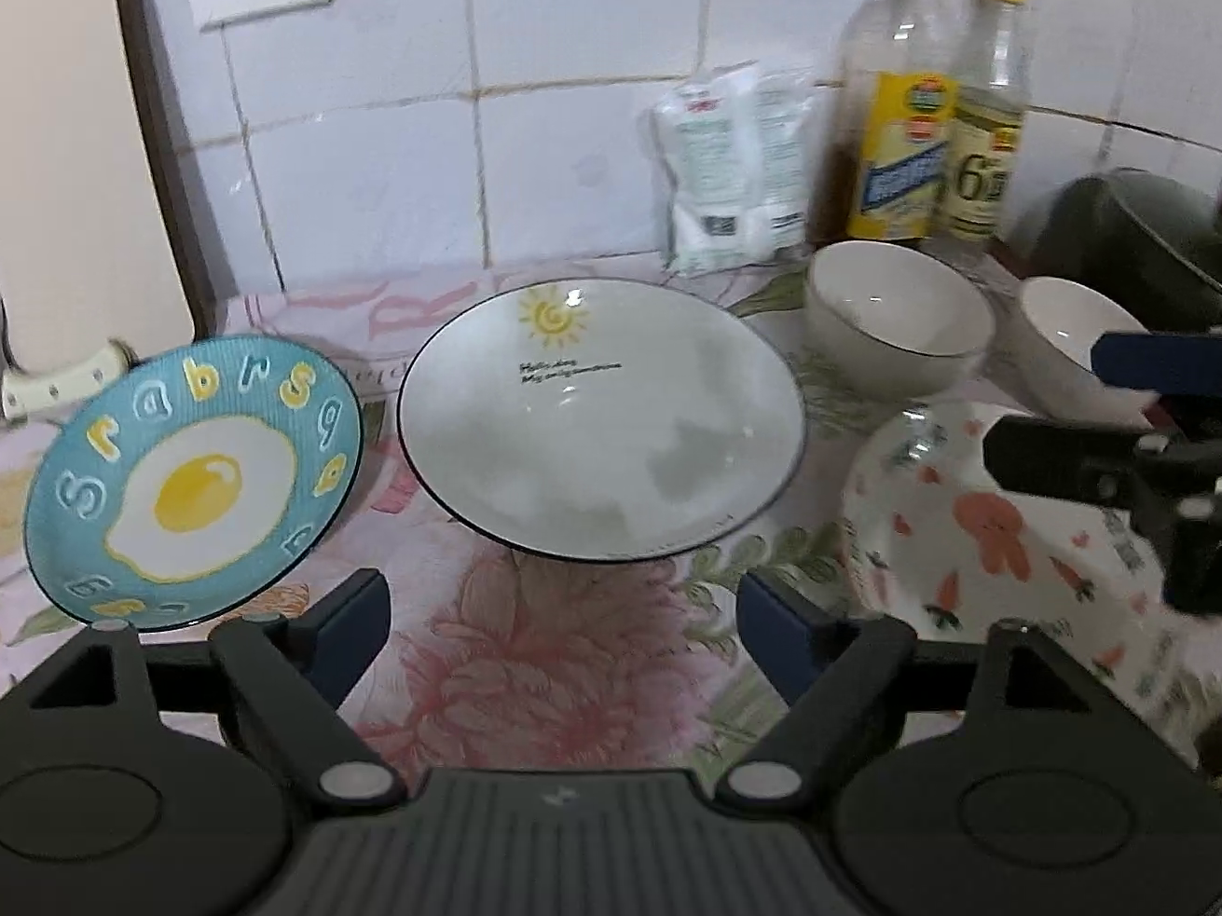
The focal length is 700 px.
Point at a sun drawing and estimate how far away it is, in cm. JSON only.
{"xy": [553, 317], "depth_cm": 41.2}
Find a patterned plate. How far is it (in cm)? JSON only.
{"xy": [1006, 552], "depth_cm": 29.5}
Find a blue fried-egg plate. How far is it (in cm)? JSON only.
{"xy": [195, 486], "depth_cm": 34.0}
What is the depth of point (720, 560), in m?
0.312
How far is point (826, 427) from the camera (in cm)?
37.1
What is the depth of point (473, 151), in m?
0.437
